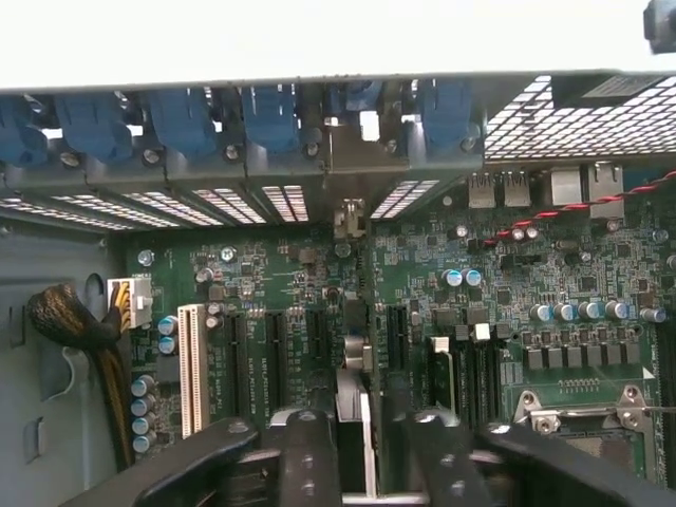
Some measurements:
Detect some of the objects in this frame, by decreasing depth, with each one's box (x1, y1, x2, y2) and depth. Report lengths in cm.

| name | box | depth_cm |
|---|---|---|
| green motherboard | [127, 199, 676, 492] | 21.7 |
| black power cable | [27, 282, 135, 471] | 14.2 |
| blue plastic latch | [345, 80, 382, 111] | 9.9 |
| blue plastic latch | [417, 79, 472, 149] | 9.4 |
| blue plastic latch | [242, 86, 300, 153] | 9.3 |
| blue plastic latch | [148, 88, 218, 159] | 9.1 |
| blue plastic latch | [55, 93, 133, 163] | 9.1 |

